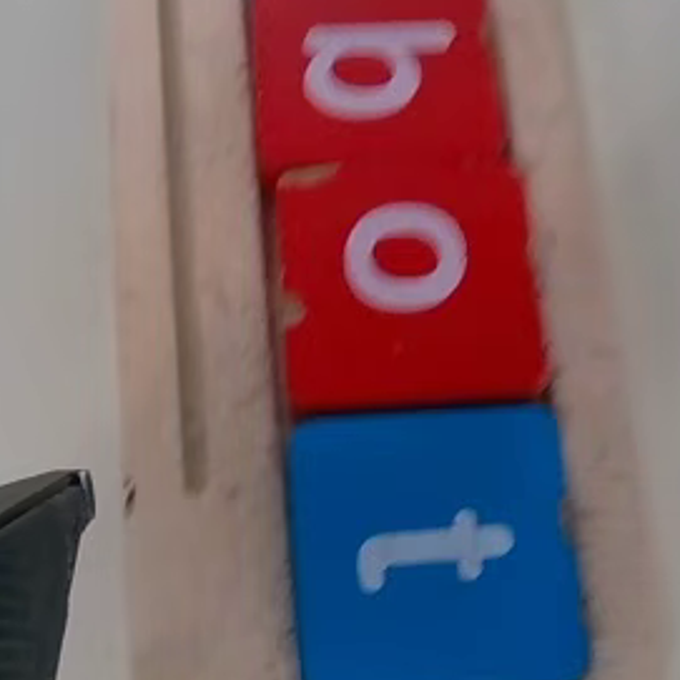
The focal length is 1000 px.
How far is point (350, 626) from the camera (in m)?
0.104
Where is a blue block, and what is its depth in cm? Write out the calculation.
Location: (432, 558)
Edge pixels: (293, 568), (571, 543)
Size in pixels = √((571 - 293)² + (568 - 543)²) = 279 px
Real size ≈ 3.0 cm
Depth = focal length · real size / size in pixels = 1000 · 3.0 / 279 = 10.8 cm
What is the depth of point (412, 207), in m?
0.119
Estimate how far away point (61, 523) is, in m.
0.093
